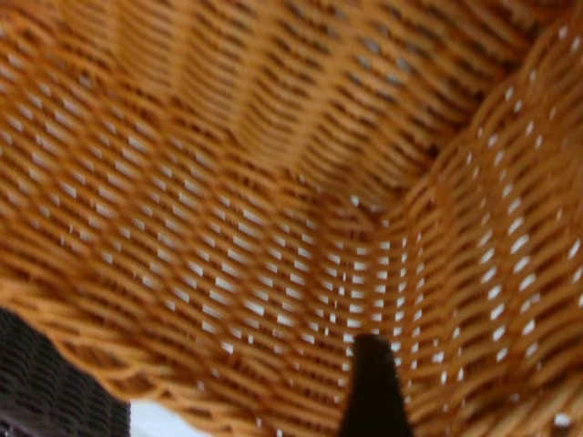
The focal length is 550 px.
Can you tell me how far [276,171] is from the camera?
21.3 centimetres

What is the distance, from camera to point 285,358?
0.185 meters
